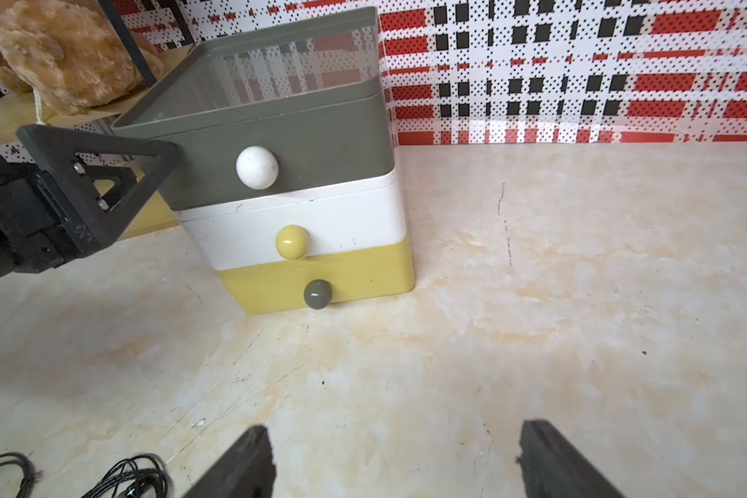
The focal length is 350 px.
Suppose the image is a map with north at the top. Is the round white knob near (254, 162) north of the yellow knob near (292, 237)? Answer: yes
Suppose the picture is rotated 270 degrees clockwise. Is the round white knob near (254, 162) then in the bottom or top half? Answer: bottom
